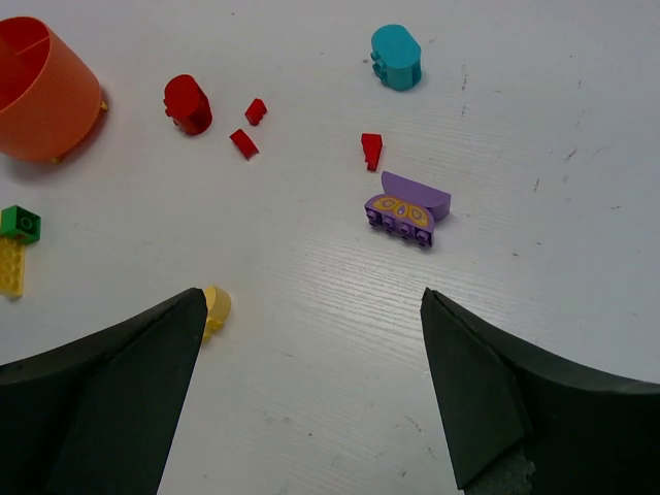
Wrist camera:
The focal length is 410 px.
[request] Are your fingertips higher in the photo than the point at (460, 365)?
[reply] yes
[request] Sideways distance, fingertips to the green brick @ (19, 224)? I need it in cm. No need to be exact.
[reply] 34 cm to the left
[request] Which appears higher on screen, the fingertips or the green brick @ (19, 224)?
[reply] the green brick @ (19, 224)
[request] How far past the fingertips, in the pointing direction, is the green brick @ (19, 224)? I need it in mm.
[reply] 220 mm
